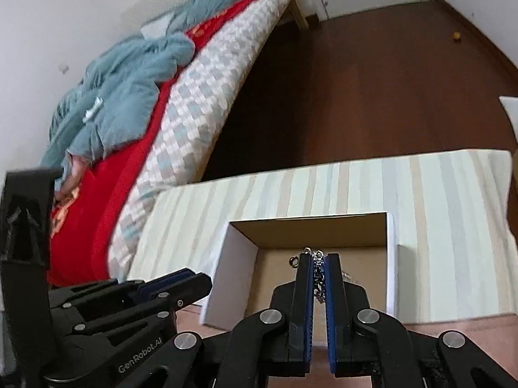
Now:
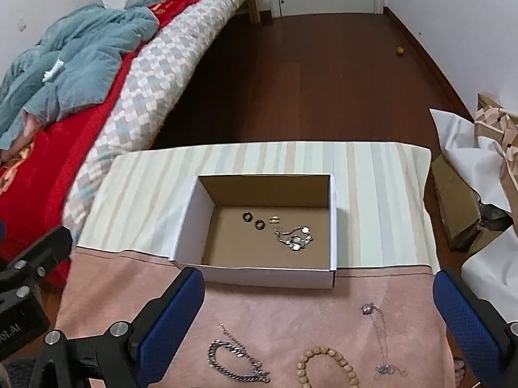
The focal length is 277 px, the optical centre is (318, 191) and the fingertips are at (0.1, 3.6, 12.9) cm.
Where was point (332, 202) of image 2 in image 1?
[390, 245]
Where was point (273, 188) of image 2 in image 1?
[321, 229]
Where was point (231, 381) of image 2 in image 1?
out of view
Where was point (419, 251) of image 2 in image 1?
[502, 294]
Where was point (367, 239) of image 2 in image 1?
[438, 282]
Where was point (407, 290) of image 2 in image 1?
[488, 348]
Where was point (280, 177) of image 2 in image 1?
[326, 219]
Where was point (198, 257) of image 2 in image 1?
[239, 311]
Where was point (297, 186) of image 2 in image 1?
[348, 226]
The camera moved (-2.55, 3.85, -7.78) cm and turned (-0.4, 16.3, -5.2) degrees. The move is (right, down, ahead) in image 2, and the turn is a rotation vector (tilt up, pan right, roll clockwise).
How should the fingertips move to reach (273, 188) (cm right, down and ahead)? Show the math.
Same point in image 1: (321, 229)
Lens distortion: small
Corrected for the turn = (321, 229) rotated by (0.4, -16.3, 5.2) degrees = (237, 225)
Parallax in y = 225 - 188 = 37 px
Pixels from centre = 225 - 191 = 34 px
Depth = (focal length * move down - pixels from centre * move ahead) / parallax = (277 * 3.85 - 34 * (-7.78)) / 37 = (1066.45 - (-264.52)) / 37 = 1330.97 / 37 = 36.0 cm
Right of the camera = (x - centre x) * depth / focal length = (273 - 318) * 36.0 / 277 = -5.8 cm
Down from the camera = (y - centre y) * depth / focal length = (188 - 191) * 36.0 / 277 = -0.4 cm
Offset = (right, down, depth) - fingertips = (-5.8, -0.4, 36.0) - (0.1, 3.6, 12.9) = (-5.9, -4.0, 23.1) cm
Would the fingertips close on that exact spot? no
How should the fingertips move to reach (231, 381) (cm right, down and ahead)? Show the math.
Same point in image 1: out of view, so can't triangulate
Depth: about 25.3 cm
Right of the camera: about -10.1 cm
Down from the camera: about 22.0 cm
Offset = (right, down, depth) - fingertips = (-10.1, 22.0, 25.3) - (0.1, 3.6, 12.9) = (-10.2, 18.4, 12.4) cm
Would the fingertips close on that exact spot? no
